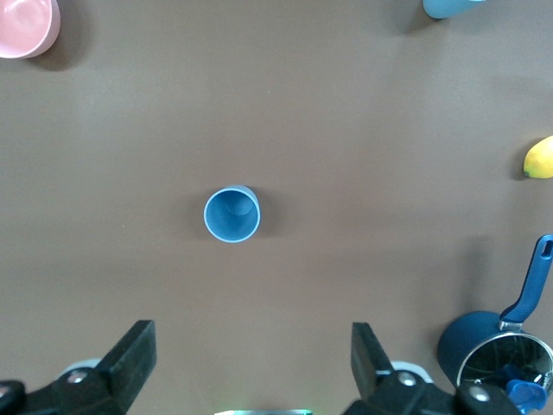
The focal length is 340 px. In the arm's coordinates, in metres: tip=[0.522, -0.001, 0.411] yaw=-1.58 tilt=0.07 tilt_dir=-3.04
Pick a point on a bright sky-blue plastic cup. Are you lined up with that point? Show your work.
Bright sky-blue plastic cup: at (231, 212)
Going straight down, the gripper lands at: (268, 199)
Gap right in the image ≈ -0.062 m
Gap up in the image ≈ -0.021 m
Image right, in the arm's axes = (cos(yaw), sin(yaw)) = (cos(-1.58), sin(-1.58)) = (-0.009, -1.000)
Image up, in the arm's axes = (-sin(yaw), cos(yaw)) = (1.000, -0.009)
Move = gap right · image right + gap up · image up = -0.062 · (-0.009, -1.000) + (-0.021) · (1.000, -0.009) = (-0.020, 0.062) m
New position = tip + move = (0.522, -0.001) + (-0.020, 0.062) = (0.502, 0.061) m
Length of the move = √((-0.020)² + 0.062²) = 0.065 m
Lined up (within 0.02 m)? 0.065 ≥ 0.02, so no
